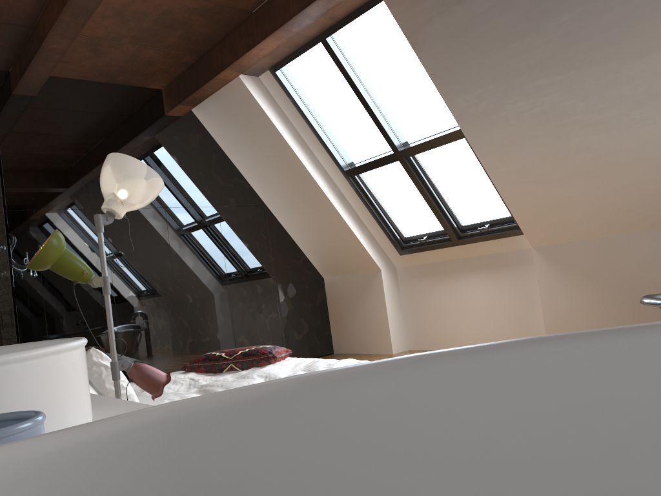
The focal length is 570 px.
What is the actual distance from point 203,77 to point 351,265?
2.79 m

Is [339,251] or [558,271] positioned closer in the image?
[558,271]

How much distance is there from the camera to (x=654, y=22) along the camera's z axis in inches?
138

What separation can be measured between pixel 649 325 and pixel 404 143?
5.57m

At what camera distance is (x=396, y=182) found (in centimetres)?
608

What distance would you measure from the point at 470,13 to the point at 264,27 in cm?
177

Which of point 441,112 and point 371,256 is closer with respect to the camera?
point 441,112

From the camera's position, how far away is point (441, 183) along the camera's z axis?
5.76 metres

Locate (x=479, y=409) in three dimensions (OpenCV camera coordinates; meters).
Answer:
(0.05, 0.06, 0.21)

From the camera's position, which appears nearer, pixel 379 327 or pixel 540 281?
pixel 540 281

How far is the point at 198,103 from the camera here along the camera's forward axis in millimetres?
6253

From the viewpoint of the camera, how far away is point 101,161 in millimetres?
5961

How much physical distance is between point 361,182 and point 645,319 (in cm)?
309

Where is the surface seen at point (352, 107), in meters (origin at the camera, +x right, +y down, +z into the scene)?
(0.22, -1.40, 5.69)

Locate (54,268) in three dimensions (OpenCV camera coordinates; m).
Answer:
(-1.06, 0.08, 2.19)

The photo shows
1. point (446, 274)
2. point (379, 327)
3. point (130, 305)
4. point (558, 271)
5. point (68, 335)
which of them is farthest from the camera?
point (379, 327)

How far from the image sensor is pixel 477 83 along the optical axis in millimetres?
4454

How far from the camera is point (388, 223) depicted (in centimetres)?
653

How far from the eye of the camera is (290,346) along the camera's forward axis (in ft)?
23.5

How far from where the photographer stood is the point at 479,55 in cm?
428

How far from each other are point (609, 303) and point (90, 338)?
15.8 feet

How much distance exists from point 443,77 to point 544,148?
3.22ft

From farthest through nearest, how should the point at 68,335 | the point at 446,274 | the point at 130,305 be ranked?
the point at 446,274, the point at 130,305, the point at 68,335
